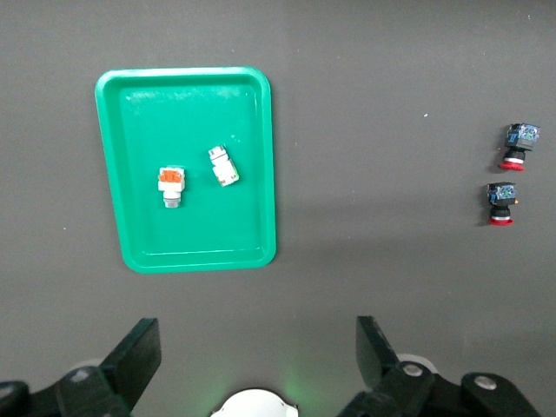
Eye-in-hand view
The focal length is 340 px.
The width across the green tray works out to 262 mm.
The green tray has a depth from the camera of 543 mm.
